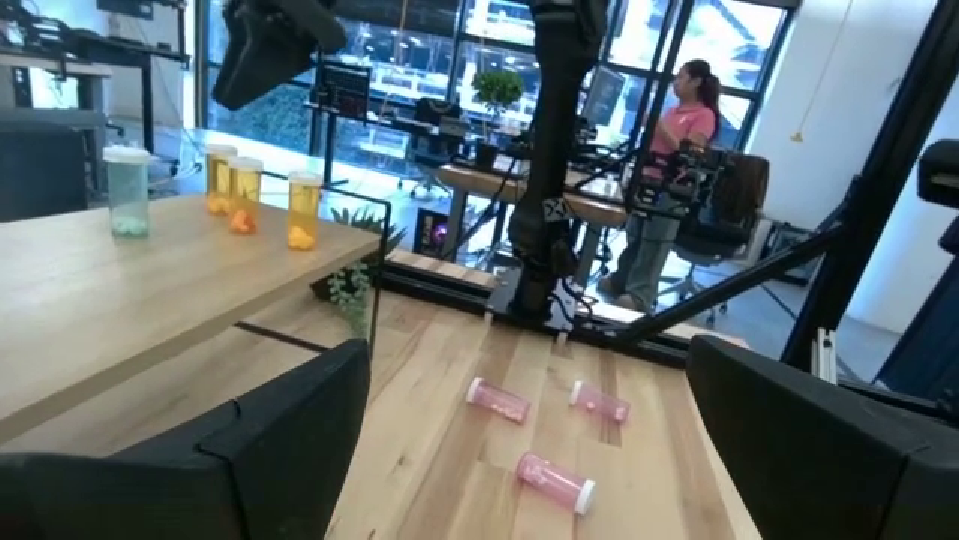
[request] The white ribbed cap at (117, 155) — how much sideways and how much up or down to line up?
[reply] Slide 26.4 cm to the left and 2.0 cm up.
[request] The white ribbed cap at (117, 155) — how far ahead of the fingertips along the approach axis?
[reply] I'd say 24.2 cm.
